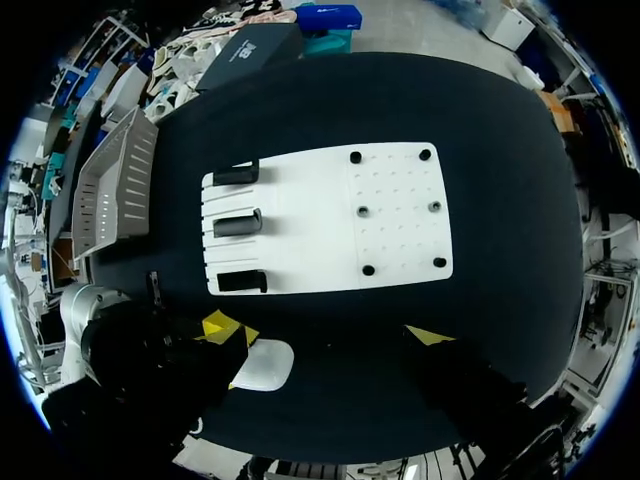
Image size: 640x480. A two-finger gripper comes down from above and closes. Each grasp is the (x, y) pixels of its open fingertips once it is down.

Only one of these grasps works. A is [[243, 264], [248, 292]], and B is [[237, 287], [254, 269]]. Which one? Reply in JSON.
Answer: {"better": "A", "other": "too_narrow"}

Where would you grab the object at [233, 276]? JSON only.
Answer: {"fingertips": [[246, 259], [251, 297]]}

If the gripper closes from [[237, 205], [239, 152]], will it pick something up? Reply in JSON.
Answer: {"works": true}

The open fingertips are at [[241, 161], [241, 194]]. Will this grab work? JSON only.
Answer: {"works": true}

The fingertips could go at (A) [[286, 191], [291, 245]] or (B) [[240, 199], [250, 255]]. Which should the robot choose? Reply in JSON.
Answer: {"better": "B", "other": "misses"}

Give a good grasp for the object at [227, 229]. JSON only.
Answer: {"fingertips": [[243, 208], [247, 245]]}

